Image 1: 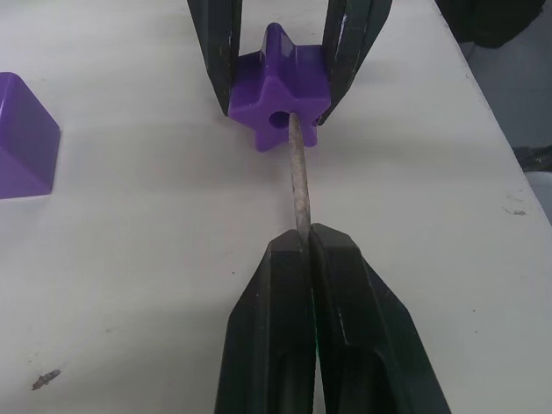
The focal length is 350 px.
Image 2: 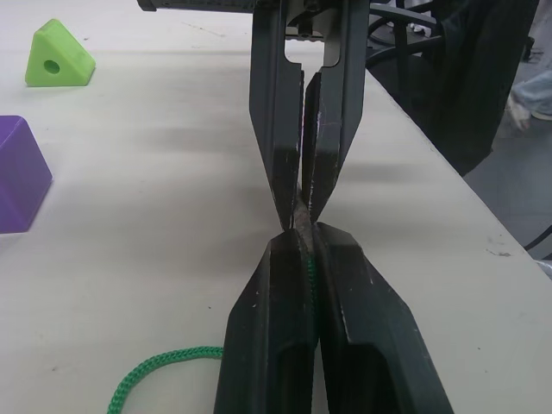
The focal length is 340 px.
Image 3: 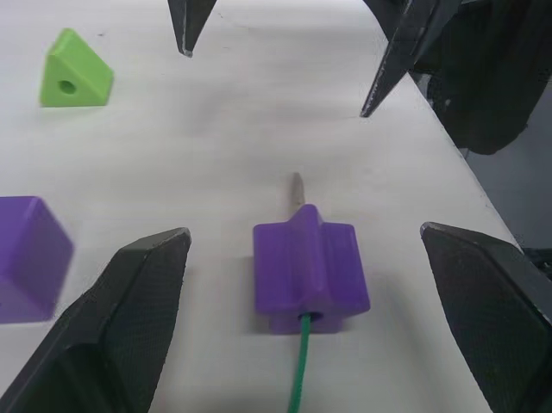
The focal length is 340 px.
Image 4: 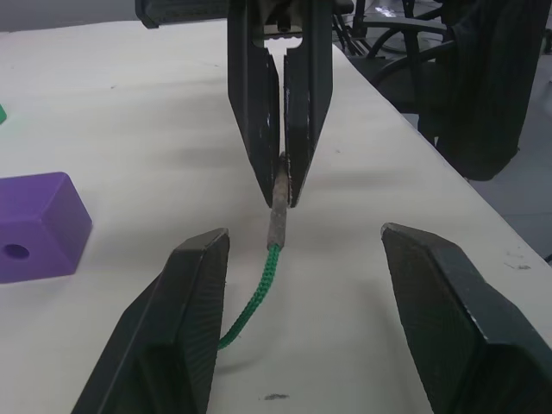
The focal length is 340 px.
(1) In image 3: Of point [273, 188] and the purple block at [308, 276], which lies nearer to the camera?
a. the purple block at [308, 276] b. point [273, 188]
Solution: a. the purple block at [308, 276]
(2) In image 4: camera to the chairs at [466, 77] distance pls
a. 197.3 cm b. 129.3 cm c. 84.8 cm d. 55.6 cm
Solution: c. 84.8 cm
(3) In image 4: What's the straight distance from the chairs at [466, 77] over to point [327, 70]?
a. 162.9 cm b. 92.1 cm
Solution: b. 92.1 cm
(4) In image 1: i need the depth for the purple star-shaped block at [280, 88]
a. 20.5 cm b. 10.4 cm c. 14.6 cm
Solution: b. 10.4 cm
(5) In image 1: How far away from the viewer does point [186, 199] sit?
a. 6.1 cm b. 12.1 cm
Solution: b. 12.1 cm
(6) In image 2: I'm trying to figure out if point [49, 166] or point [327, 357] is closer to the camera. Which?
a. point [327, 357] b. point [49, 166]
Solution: a. point [327, 357]
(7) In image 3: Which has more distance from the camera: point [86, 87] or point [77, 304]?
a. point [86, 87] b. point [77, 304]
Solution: a. point [86, 87]
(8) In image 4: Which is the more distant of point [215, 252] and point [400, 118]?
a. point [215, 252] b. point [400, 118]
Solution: b. point [400, 118]
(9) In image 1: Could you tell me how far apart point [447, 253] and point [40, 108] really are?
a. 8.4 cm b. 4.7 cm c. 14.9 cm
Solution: c. 14.9 cm
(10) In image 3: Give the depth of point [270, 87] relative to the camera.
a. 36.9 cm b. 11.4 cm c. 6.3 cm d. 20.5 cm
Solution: d. 20.5 cm
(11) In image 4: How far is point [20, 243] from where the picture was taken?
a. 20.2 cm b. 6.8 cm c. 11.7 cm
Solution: c. 11.7 cm
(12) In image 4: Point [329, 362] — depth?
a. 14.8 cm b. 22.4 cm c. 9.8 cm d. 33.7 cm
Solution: c. 9.8 cm
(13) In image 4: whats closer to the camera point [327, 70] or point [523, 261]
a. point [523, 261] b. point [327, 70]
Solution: b. point [327, 70]
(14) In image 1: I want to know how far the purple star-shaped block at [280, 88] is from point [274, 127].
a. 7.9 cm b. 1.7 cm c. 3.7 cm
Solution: b. 1.7 cm
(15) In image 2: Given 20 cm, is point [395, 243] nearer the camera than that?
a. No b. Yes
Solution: b. Yes
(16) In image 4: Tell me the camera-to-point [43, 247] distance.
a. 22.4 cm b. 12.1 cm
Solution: b. 12.1 cm
